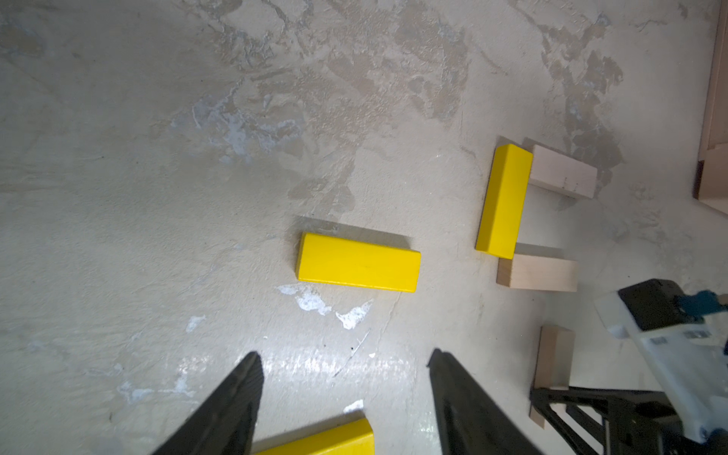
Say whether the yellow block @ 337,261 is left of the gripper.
yes

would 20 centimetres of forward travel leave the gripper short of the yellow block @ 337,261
no

